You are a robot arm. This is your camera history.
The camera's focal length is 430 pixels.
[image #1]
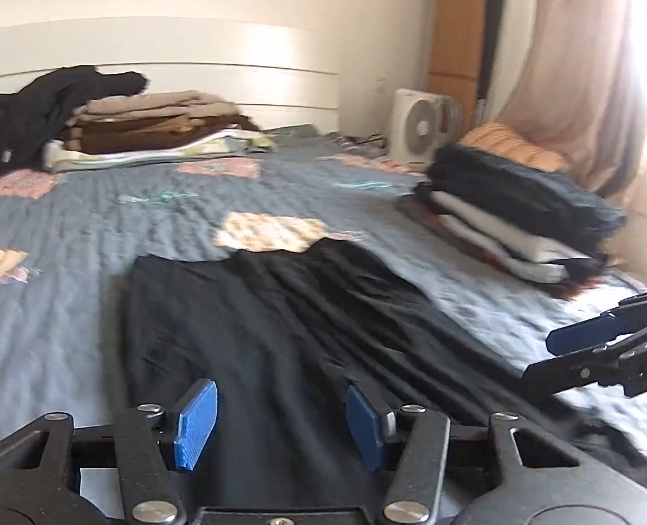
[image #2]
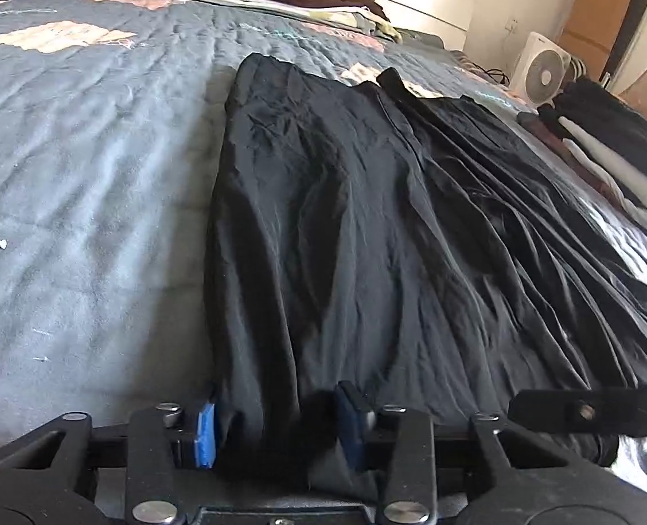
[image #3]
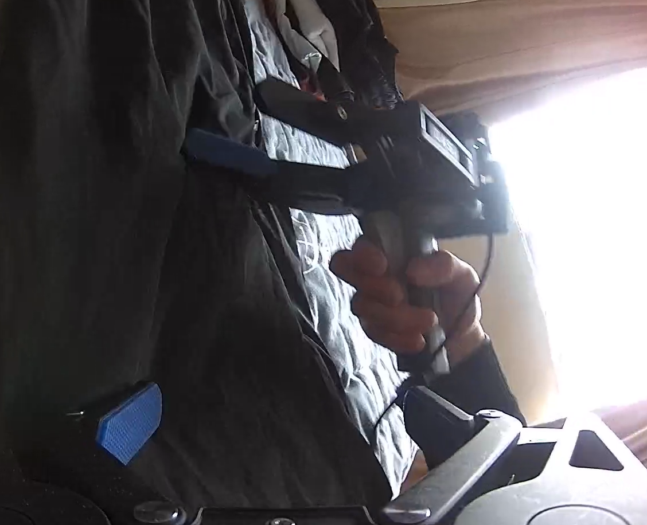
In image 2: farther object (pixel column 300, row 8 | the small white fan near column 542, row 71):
the small white fan near column 542, row 71
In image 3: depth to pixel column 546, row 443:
89 millimetres
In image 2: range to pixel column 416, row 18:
1503 millimetres
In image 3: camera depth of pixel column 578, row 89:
1348 millimetres
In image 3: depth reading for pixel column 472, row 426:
107 millimetres
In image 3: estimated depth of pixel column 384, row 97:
746 millimetres
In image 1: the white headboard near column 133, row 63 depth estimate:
1320 millimetres
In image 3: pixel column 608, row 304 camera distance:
1374 millimetres
